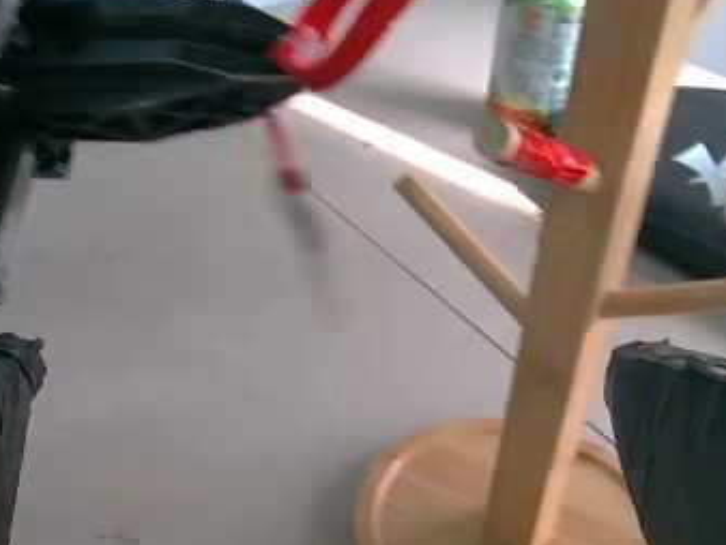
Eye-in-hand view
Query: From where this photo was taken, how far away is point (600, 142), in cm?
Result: 22.0
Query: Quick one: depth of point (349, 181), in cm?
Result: 55.1
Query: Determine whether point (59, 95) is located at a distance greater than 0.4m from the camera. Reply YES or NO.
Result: NO
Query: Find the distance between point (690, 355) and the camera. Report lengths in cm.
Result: 9.5
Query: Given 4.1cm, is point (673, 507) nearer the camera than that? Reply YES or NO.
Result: NO
